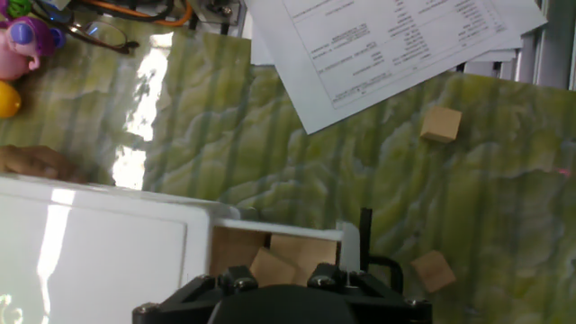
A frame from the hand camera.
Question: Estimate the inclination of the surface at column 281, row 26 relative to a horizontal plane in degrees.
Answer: 0°

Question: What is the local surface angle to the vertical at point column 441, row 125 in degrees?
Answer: 85°

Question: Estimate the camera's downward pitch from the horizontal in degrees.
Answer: 82°

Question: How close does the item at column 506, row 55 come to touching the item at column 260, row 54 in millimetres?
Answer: 222 millimeters

